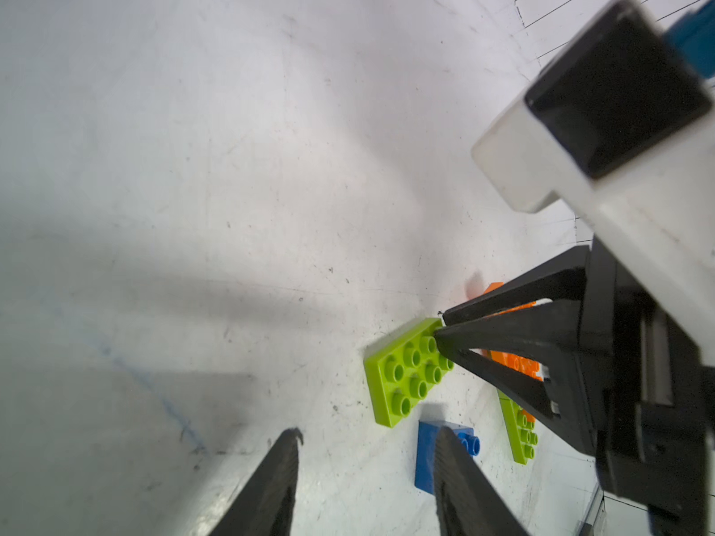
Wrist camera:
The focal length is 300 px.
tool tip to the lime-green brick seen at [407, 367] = 6.9 centimeters.
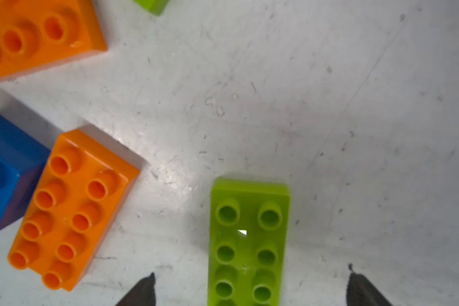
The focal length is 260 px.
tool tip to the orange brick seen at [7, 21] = 12.4 centimeters.
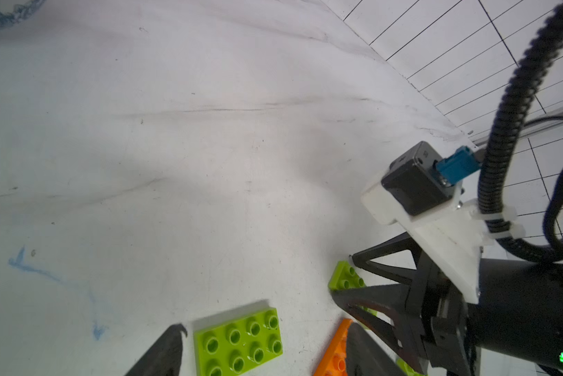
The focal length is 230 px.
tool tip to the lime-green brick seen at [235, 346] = 7.8 centimeters.
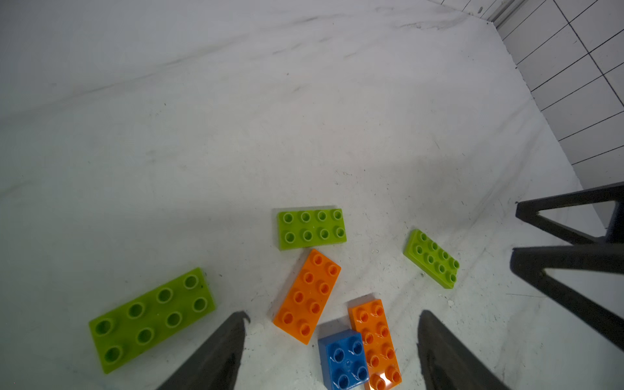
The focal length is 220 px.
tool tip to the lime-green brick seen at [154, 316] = 12.1 centimeters.
